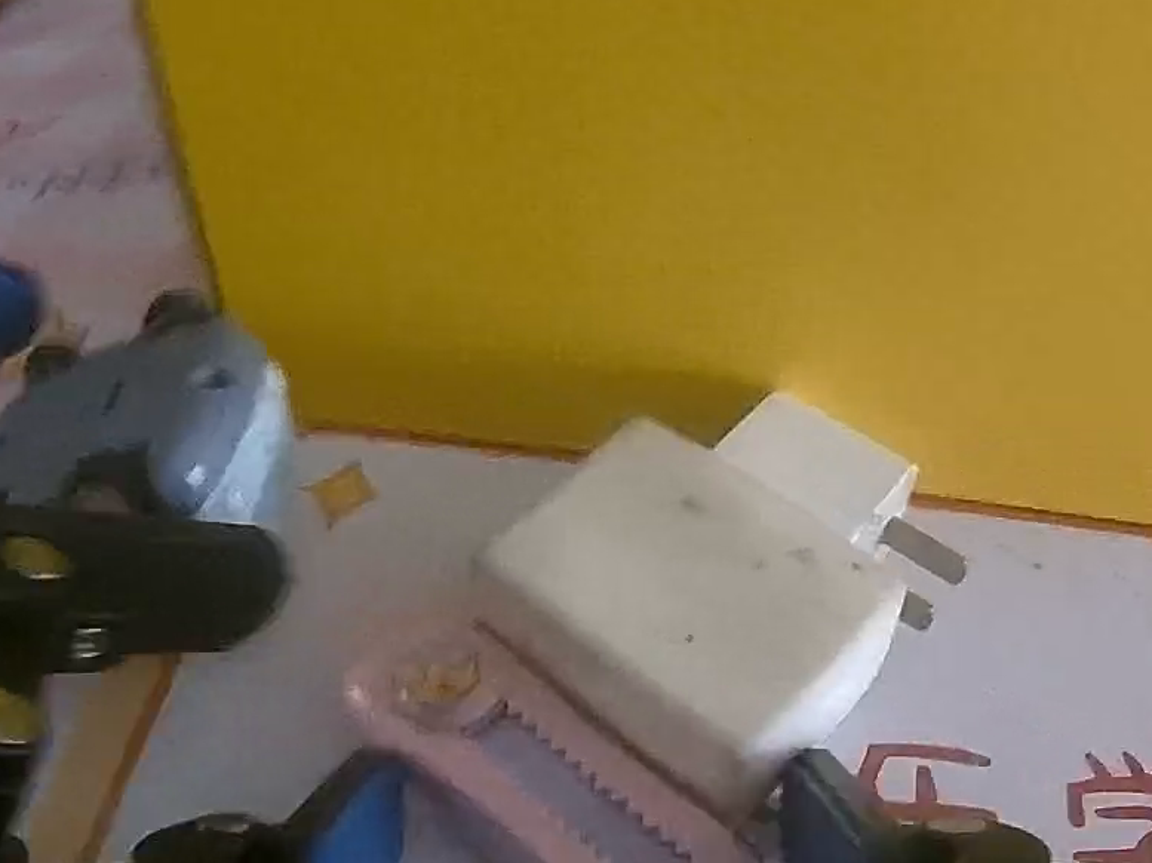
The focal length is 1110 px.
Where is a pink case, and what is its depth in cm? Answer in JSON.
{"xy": [626, 860], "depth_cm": 14.3}
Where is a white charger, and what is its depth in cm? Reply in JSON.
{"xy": [709, 599], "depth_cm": 15.3}
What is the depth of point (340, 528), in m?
0.200
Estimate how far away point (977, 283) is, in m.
0.163
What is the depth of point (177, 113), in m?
0.164
